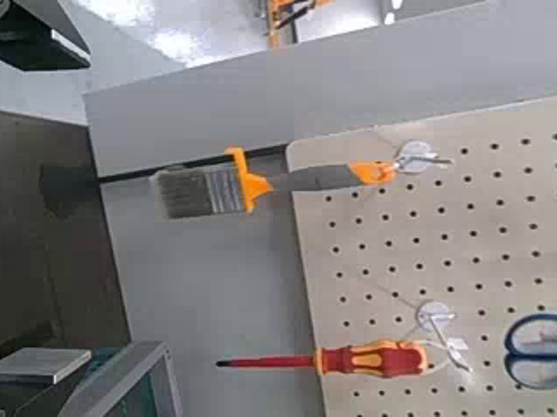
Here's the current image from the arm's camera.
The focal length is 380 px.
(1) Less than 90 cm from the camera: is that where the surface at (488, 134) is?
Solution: Yes
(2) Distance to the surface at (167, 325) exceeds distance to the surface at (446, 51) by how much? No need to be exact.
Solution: 10 cm
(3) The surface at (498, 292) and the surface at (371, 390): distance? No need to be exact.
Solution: 18 cm
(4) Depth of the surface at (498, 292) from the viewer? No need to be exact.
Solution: 40 cm
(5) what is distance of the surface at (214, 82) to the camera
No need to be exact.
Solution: 46 cm
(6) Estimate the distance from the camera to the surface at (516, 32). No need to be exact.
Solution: 40 cm
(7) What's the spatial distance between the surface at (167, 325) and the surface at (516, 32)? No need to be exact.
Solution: 54 cm
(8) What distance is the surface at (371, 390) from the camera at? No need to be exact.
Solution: 44 cm
